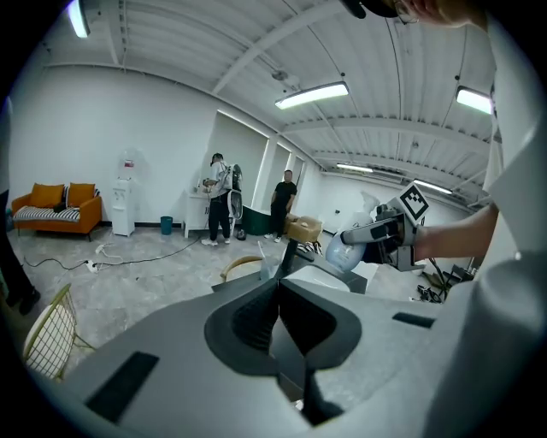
1. In this image, is the point at (x=229, y=124) over 4.4 ft away from the camera? (yes/no)
yes
2. Judging by depth only, is the point at (x=279, y=116) nearer to the viewer than the point at (x=218, y=197)? (yes/no)
no
3. What's the distance between the point at (x=184, y=139) and the point at (x=279, y=116) (feet)?
7.0
4. So how far away from us is the point at (x=329, y=282) in this picture (feet)?
2.1
5. From this vantage point, how far off is the point at (x=242, y=153) (feet)?
9.2
6. how far is it the point at (x=329, y=282) to the point at (x=327, y=122)
Answer in feet.
8.4
7. For this image, determine the depth of the point at (x=327, y=122). Answer in feet.
6.5
